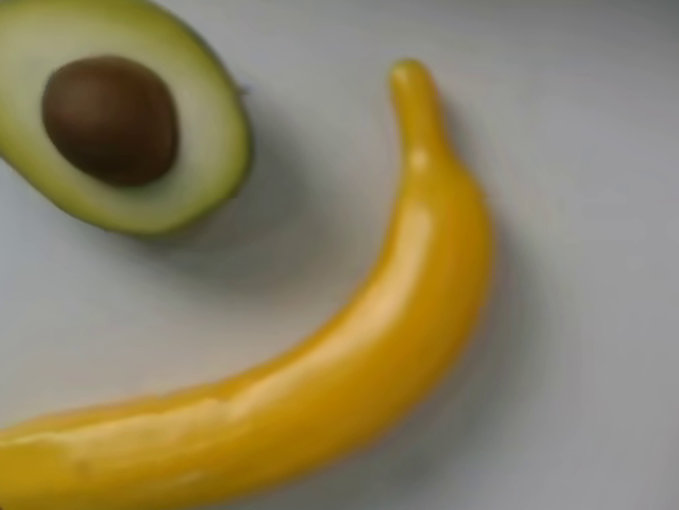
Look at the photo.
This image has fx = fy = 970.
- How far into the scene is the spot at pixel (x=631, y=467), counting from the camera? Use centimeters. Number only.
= 31.4
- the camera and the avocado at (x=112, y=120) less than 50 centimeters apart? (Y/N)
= Y
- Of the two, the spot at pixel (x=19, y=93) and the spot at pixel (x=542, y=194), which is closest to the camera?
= spot at pixel (x=19, y=93)
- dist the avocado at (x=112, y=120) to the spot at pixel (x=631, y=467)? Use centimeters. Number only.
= 19.5
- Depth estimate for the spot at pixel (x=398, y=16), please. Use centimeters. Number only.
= 30.9
